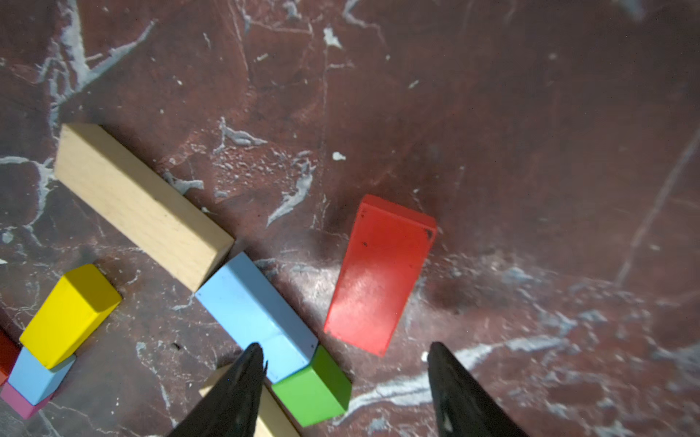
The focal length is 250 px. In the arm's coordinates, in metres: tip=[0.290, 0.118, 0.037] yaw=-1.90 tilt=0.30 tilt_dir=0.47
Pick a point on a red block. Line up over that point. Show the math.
Red block: pixel (379, 276)
Where the gripper would land: (353, 328)
Gap right in the image ≈ 0.010 m
Gap up in the image ≈ 0.026 m
Image right, in the arm's axes = (cos(yaw), sin(yaw)) = (cos(-1.90), sin(-1.90)) = (-0.323, -0.946)
Image up, in the arm's axes = (-sin(yaw), cos(yaw)) = (0.946, -0.323)
Move = gap right * image right + gap up * image up = 0.010 * (-0.323, -0.946) + 0.026 * (0.946, -0.323) = (0.021, -0.018) m
Target = tip + move = (0.290, 0.118) + (0.021, -0.018) = (0.311, 0.100) m
Length of the move = sqrt(0.021^2 + (-0.018)^2) = 0.028 m
Lined up before the move (within 0.02 m)? 0.028 >= 0.02, so no
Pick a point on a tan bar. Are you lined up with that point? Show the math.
Tan bar: pixel (139, 204)
Where the gripper would land: (353, 328)
Gap right in the image ≈ -0.102 m
Gap up in the image ≈ 0.048 m
Image right, in the arm's axes = (cos(yaw), sin(yaw)) = (cos(-1.90), sin(-1.90)) = (-0.323, -0.946)
Image up, in the arm's axes = (-sin(yaw), cos(yaw)) = (0.946, -0.323)
Move = gap right * image right + gap up * image up = -0.102 * (-0.323, -0.946) + 0.048 * (0.946, -0.323) = (0.078, 0.081) m
Target = tip + move = (0.290, 0.118) + (0.078, 0.081) = (0.368, 0.199) m
Length of the move = sqrt(0.078^2 + 0.081^2) = 0.112 m
Lined up (within 0.02 m)? 0.112 >= 0.02, so no
